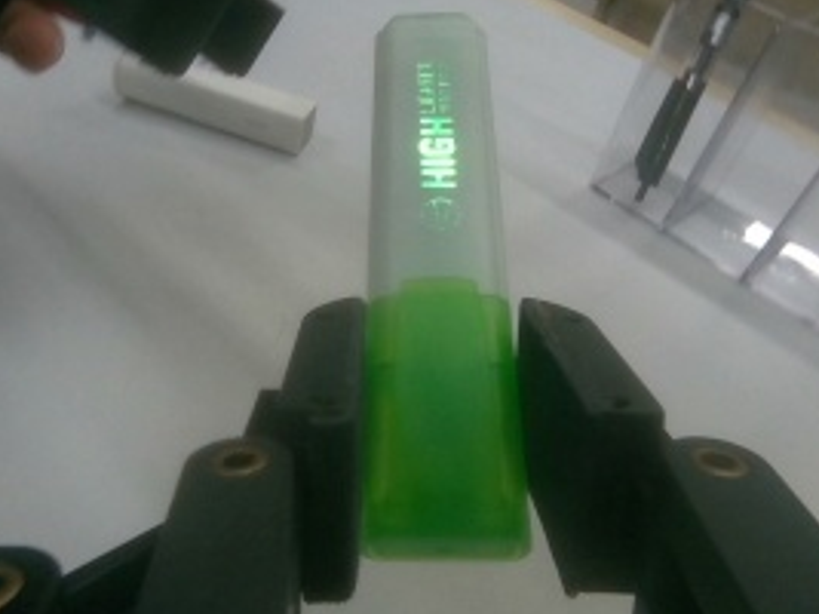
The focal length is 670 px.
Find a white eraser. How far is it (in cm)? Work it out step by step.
Pixel: (268, 115)
Edges: (119, 66), (311, 130)
Size in pixels = √((311 − 119)² + (130 − 66)²) = 202 px
Actual size ≈ 8.9 cm
Distance from the camera = focal length × actual size ÷ size in pixels = 670 × 8.9 ÷ 202 = 29.5 cm
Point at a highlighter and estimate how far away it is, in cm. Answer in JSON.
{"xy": [443, 495], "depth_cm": 7.9}
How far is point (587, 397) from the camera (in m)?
0.071
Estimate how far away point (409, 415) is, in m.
0.082
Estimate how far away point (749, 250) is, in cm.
28.4
